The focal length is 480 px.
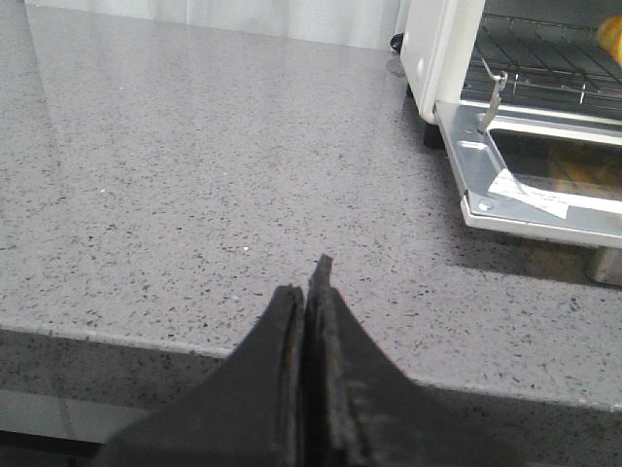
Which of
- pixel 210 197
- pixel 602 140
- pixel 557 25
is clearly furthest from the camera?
pixel 557 25

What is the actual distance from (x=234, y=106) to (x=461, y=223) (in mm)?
237

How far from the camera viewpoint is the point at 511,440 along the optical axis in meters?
0.19

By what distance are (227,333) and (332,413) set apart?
130 millimetres

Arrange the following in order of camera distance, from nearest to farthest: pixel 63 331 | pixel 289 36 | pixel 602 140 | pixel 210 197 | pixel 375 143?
1. pixel 63 331
2. pixel 210 197
3. pixel 602 140
4. pixel 375 143
5. pixel 289 36

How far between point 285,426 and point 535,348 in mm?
169

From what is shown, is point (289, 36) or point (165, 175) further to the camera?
point (289, 36)

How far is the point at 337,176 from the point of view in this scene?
32.7cm

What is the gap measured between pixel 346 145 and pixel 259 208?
126mm

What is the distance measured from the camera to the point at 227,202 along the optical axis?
0.919 ft

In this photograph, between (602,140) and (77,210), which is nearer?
(77,210)

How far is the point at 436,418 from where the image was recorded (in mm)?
63

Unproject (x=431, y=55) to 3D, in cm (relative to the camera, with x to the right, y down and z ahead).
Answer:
(8.8, -11.5, 35.4)

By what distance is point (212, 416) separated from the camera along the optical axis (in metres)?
0.06

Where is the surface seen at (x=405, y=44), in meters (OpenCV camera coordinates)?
(0.098, -0.175, 0.502)

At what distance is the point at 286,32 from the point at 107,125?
0.42 m

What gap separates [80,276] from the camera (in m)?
0.21

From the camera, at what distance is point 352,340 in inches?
3.46

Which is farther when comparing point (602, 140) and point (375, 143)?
point (375, 143)

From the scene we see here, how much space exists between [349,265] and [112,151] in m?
0.19

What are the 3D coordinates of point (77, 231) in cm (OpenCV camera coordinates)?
(-11.7, 1.0, 24.0)

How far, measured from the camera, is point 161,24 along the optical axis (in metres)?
0.70

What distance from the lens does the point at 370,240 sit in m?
0.26
